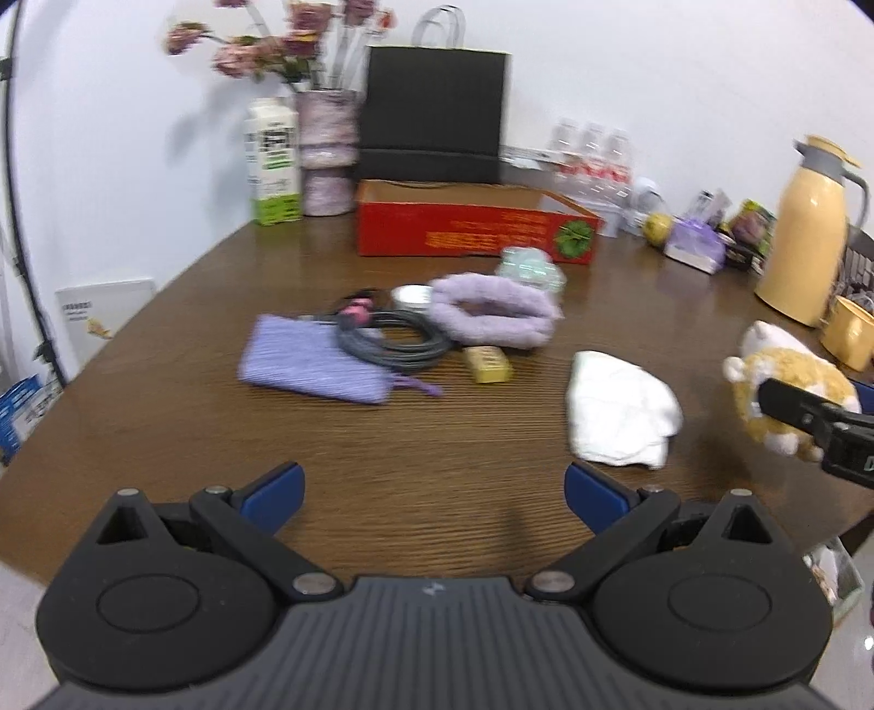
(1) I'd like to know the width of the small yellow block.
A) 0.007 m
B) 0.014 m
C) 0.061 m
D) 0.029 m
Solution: D) 0.029 m
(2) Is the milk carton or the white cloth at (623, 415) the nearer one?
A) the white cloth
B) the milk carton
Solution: A) the white cloth
